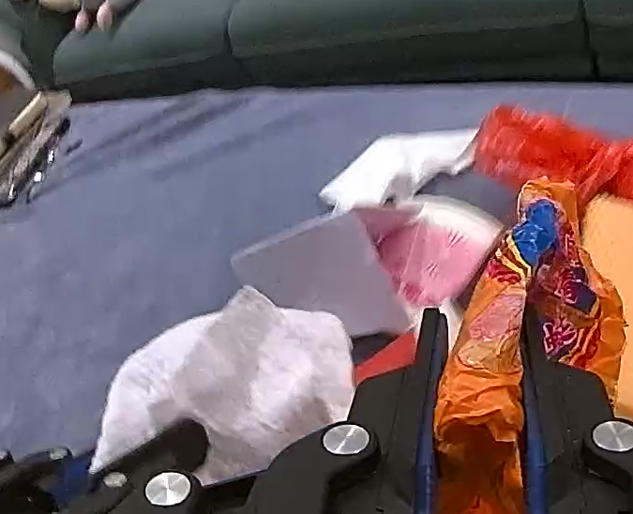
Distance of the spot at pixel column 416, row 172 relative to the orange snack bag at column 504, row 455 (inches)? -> Approximately 14.5 inches.
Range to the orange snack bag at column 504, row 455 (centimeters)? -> Approximately 9.0 centimeters.
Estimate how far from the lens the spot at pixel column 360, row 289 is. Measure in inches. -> Approximately 13.3 inches.
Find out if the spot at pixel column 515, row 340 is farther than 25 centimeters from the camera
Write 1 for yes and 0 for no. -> 0
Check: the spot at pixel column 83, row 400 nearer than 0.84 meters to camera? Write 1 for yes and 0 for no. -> 1
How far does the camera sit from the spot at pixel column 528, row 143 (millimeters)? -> Approximately 329 millimeters.
